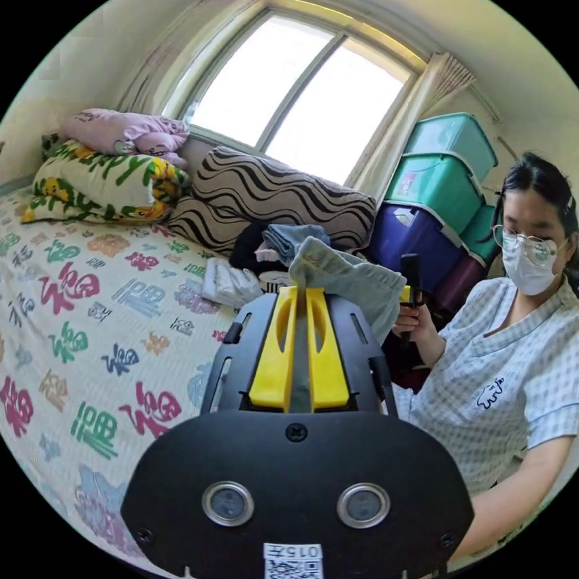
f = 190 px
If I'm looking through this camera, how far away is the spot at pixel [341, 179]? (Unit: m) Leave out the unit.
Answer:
1.543
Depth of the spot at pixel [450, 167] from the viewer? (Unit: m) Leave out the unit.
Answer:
0.633
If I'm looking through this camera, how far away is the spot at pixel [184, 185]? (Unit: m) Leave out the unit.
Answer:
1.121
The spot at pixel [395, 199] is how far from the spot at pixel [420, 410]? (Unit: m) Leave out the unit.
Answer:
1.133
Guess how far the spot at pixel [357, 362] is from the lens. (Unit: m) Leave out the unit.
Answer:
0.073
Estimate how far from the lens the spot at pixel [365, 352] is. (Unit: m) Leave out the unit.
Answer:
0.077
